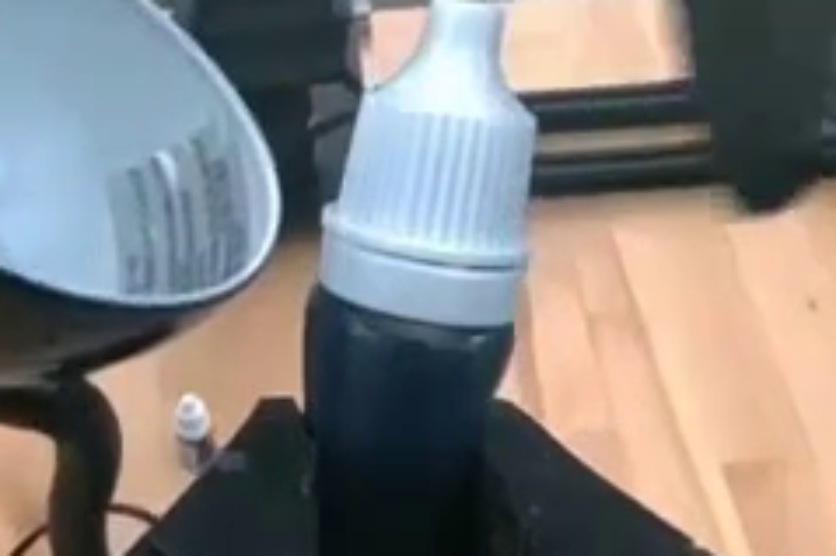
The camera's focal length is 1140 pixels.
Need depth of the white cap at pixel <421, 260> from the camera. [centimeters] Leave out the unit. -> 9.3
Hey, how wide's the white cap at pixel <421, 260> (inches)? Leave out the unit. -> 0.6
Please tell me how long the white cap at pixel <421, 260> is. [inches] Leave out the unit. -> 1.1
